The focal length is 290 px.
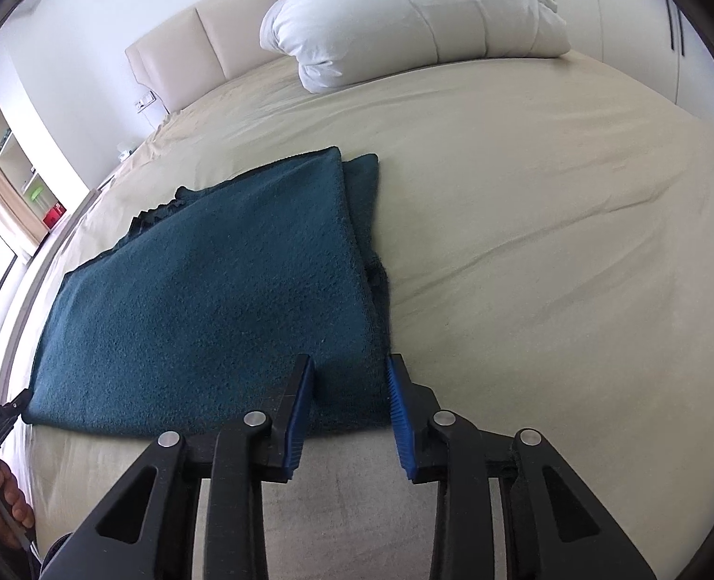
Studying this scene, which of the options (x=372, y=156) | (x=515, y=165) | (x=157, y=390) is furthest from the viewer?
(x=372, y=156)

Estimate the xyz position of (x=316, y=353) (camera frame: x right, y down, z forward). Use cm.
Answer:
(-1.8, 2.8, 12.5)

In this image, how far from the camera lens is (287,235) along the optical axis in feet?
0.570

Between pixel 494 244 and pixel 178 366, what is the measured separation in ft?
0.609

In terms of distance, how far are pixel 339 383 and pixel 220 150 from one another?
37.6 centimetres

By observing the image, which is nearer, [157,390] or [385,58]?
[157,390]

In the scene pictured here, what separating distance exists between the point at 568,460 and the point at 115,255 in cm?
40.6

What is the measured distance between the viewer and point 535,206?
0.148 meters

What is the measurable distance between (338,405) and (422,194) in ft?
0.442

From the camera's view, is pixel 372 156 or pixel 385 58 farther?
pixel 385 58

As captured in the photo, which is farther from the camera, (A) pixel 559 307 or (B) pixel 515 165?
(B) pixel 515 165

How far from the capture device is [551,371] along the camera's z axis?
9.7cm

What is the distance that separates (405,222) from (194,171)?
1.052ft

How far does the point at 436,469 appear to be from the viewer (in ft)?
0.206

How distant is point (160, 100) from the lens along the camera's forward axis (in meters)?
1.230

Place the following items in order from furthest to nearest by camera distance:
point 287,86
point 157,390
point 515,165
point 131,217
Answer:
point 287,86
point 131,217
point 515,165
point 157,390

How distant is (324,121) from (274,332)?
26.5 centimetres

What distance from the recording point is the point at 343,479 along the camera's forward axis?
94 mm

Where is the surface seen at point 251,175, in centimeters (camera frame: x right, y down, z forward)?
(-10.0, -10.9, 24.8)

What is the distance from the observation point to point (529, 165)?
172mm

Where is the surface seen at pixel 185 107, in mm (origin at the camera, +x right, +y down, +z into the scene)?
(-994, -1073, 1233)

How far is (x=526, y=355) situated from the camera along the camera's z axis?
0.104 m

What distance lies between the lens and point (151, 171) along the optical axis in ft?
1.447
